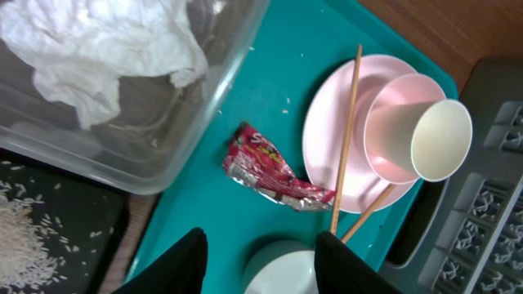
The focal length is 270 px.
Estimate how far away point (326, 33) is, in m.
0.29
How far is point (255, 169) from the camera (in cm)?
26.9
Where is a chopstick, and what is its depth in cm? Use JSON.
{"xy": [344, 158], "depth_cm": 28.9}
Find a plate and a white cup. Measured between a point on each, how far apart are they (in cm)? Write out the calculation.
Plate: at (382, 68), depth ≈ 29.9 cm
White cup: at (418, 135), depth ≈ 24.5 cm
Gap in the image plane ≈ 7.9 cm
Depth gap = 29.9 - 24.5 = 5.4 cm
Total distance = √(gap in the image plane² + depth gap²) = √(7.9² + 5.4²) = 9.6 cm
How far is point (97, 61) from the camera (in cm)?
20.6
